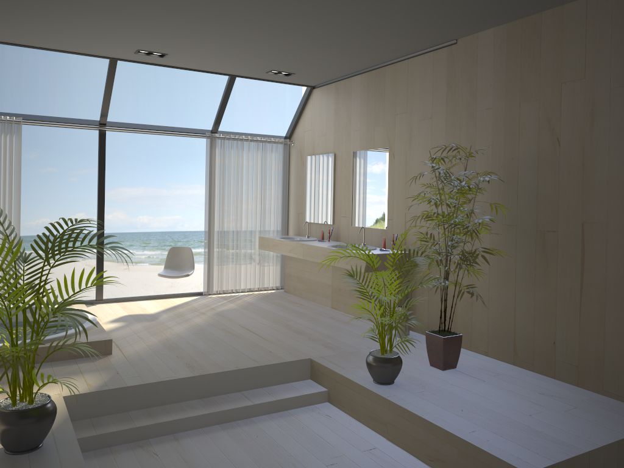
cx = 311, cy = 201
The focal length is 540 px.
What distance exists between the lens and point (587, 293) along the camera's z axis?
377cm

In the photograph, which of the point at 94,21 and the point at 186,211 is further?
the point at 186,211

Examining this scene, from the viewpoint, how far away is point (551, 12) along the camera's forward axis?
4.04 metres

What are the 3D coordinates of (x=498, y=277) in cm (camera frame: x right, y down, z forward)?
(153, 62, 444)

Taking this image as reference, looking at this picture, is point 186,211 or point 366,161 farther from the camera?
point 186,211

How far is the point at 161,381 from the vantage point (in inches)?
148

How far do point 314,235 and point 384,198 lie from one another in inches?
60.2

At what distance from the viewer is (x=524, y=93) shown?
13.9 feet

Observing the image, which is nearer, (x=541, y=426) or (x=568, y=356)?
(x=541, y=426)

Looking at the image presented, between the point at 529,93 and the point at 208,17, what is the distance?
2.63 metres

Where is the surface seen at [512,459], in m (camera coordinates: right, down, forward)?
(1.01, 1.30, 2.72)

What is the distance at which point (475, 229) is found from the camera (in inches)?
154

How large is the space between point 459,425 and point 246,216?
454 cm

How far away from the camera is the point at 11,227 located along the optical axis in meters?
5.78

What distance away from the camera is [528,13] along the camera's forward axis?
4.15 metres

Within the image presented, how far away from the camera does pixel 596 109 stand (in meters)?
3.73

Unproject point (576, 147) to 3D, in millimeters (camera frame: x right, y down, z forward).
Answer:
(1892, -389, 3855)

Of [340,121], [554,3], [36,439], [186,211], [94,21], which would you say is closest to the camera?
[36,439]

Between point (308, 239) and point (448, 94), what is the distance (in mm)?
2658

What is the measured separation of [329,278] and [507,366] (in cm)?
256

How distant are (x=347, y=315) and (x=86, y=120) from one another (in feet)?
12.3

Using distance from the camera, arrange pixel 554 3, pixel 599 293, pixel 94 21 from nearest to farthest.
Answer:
pixel 599 293, pixel 554 3, pixel 94 21

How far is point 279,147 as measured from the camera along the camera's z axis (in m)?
7.39
